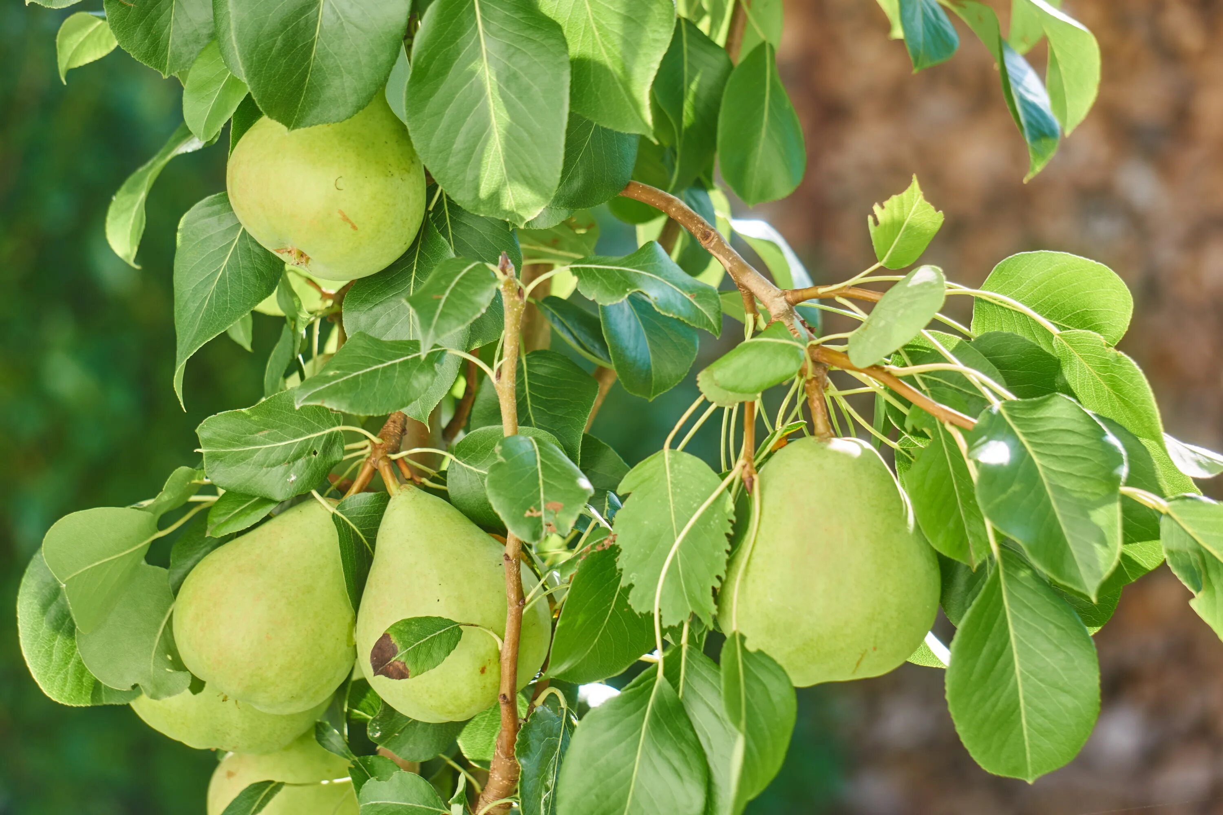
Prompt: How broad is the green leaf seen at 1023,676, in cm? No need to be exact. Tell me briefly.
Response: About 5 cm.

Prompt: How wide is the green pear seen at 831,567 where the fingers would close on it, in cm? No need to be exact. Tell me briefly.
Response: 7 cm wide.

Prompt: What is the maximum extent of the green leaf seen at 1023,676, in cm? No need to be exact. Tell me briefly.
Response: Roughly 7 cm at its longest.

Prompt: Tell me the distance from the camera to the green pear seen at 831,567. Report lengths in cm. No need to be exact. Answer in a sentence.
Response: The camera is 48 cm from the green pear seen at 831,567.

